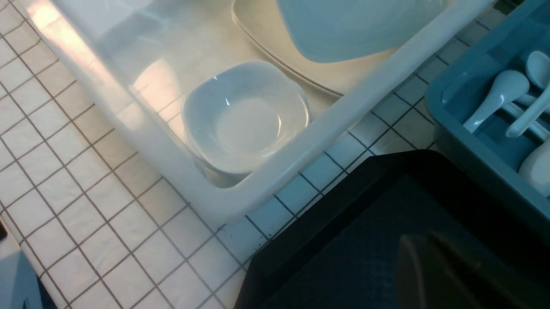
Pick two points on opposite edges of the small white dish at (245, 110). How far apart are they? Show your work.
Real size ≈ 12.9 cm
Edge pixels: (196, 152), (287, 77)
Size in the image = √((287 − 196)² + (152 − 77)²) = 118 px
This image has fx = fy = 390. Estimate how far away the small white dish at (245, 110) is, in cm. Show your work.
Depth = focal length × real size / size in the image = 390 × 12.9 / 118 = 42.6 cm
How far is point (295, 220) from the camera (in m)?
0.404
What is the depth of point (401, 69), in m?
0.337
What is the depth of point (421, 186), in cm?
43.7
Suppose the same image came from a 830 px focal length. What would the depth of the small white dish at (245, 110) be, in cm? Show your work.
Depth = focal length × real size / size in the image = 830 × 12.9 / 118 = 90.7 cm
